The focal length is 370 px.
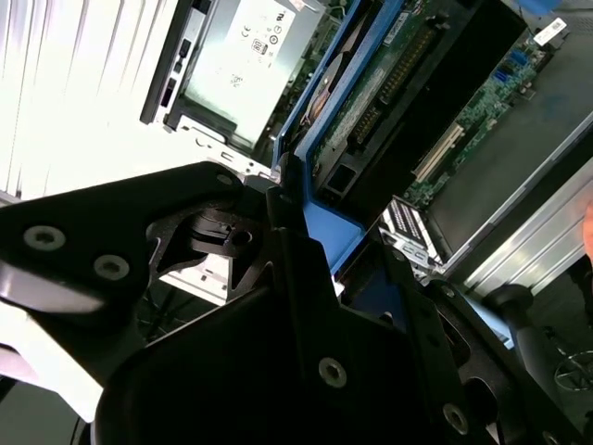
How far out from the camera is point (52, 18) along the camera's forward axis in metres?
0.443

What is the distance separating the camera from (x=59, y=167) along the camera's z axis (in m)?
0.545

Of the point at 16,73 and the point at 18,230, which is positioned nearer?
the point at 18,230

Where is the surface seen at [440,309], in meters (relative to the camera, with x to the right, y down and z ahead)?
(0.047, 0.029, 0.118)

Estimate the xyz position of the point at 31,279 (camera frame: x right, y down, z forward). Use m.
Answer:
(-0.045, 0.010, 0.062)

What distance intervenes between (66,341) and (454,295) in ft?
0.361

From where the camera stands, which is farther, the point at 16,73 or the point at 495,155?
the point at 16,73

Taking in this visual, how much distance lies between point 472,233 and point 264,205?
319mm

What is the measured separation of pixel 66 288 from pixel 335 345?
0.050 meters

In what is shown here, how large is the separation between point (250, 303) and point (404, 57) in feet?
0.295

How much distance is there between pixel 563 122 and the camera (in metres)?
0.331

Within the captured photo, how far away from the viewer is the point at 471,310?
0.117 meters

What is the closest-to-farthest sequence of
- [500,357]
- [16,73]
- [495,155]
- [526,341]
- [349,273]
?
[500,357] → [349,273] → [495,155] → [16,73] → [526,341]

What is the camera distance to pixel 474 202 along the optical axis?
1.318 feet

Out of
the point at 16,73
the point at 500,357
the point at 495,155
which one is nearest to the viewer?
the point at 500,357

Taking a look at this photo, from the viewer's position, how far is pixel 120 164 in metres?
0.537

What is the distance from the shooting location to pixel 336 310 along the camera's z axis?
81 millimetres

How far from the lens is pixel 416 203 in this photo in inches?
20.27

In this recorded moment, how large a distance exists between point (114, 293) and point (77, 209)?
0.023 m

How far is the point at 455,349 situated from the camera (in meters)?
0.110

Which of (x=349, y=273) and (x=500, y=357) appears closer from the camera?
(x=500, y=357)

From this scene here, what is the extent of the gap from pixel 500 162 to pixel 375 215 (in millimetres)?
328

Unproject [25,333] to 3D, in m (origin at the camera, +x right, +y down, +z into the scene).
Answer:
(-0.050, 0.021, 0.067)
